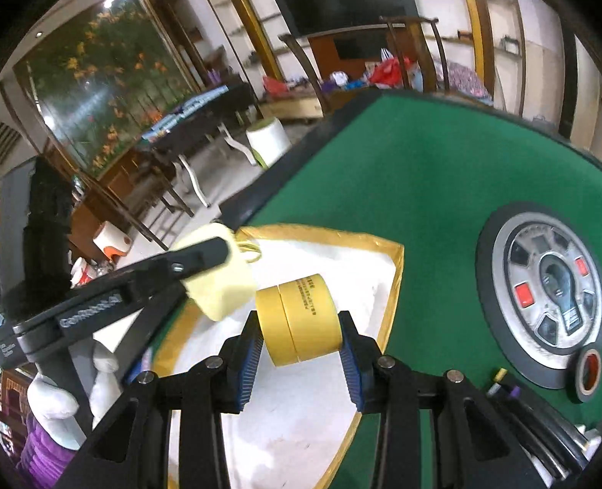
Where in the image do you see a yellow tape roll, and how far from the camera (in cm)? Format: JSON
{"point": [299, 318], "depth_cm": 10.2}
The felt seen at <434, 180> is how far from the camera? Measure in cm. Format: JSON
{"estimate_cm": 26.9}
